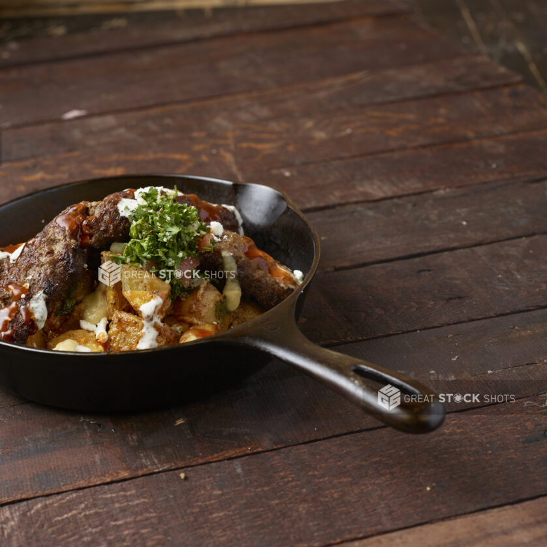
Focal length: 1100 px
Figure out the length of the roasted potato chunk near <133, 333>. Tell me briefly.
=> Roughly 36 mm at its longest.
Measure the straight-line distance from the roasted potato chunk near <133, 333> to the cast iron skillet near <188, 358>. Tell me briefly.
=> About 38 mm apart.
Does the chopped parsley garnish near <162, 235> measure less than 20 mm from side to side? True or false?
=> False.
Give me the depth of the chopped parsley garnish near <162, 235>. Tell me briefly.
=> I'd say 569 mm.
